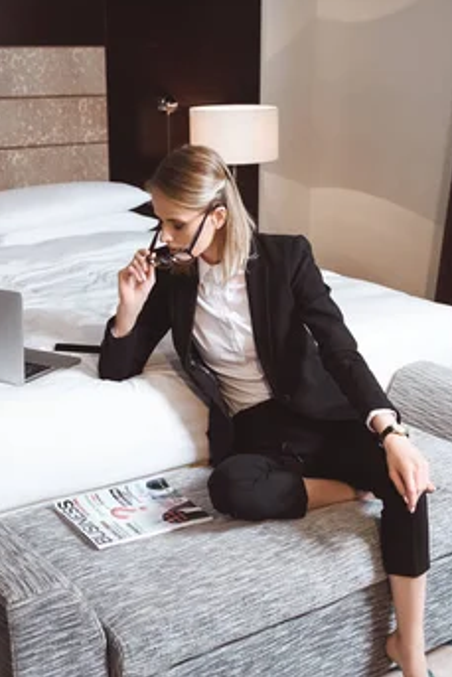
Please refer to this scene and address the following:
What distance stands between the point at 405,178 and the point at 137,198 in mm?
1055

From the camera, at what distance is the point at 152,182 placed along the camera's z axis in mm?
2058

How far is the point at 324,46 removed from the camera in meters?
4.20

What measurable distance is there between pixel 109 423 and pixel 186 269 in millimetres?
380

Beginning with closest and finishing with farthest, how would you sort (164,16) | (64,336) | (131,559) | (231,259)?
1. (131,559)
2. (231,259)
3. (64,336)
4. (164,16)

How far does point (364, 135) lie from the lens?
4.07m

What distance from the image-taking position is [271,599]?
1.73m

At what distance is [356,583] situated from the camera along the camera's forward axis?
1.85m

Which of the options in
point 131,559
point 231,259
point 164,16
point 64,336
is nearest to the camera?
point 131,559

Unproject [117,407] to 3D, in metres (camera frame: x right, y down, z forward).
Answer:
(-0.23, 0.15, 2.08)

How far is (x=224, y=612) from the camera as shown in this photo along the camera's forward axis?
1.67 meters

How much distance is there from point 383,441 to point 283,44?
8.83ft

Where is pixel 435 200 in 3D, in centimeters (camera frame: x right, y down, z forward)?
(79, -52, 379)

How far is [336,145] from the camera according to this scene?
4.22 m

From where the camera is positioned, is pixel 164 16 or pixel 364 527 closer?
pixel 364 527

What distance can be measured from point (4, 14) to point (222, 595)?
102 inches

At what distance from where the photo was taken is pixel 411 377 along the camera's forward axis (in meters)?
2.52

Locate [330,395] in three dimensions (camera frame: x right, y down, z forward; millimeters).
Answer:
(221, 121, 2084)

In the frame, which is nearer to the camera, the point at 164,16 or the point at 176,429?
the point at 176,429

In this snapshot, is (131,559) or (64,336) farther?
(64,336)

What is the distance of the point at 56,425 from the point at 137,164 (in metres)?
2.18

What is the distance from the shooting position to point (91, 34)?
149 inches

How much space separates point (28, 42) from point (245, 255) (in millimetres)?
1942
